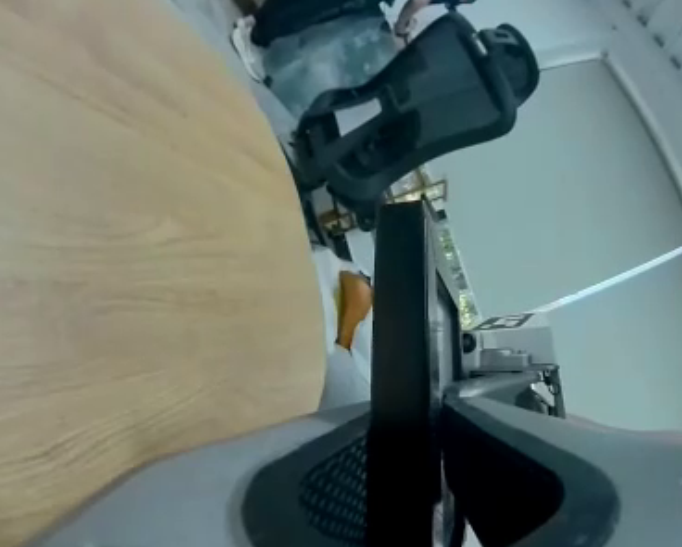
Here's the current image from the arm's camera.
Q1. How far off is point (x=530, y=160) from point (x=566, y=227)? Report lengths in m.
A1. roughly 0.55 m

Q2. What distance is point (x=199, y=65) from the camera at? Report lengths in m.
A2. roughly 0.29 m

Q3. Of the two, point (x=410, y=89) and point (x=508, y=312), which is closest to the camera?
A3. point (x=410, y=89)

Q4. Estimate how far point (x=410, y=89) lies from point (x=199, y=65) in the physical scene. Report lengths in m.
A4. roughly 0.72 m

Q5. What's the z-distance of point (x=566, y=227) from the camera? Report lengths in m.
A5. roughly 1.47 m

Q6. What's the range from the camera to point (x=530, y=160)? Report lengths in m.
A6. roughly 1.58 m

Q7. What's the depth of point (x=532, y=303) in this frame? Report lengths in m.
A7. roughly 1.54 m

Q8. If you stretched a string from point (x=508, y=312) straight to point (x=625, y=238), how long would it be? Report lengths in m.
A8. roughly 1.02 m

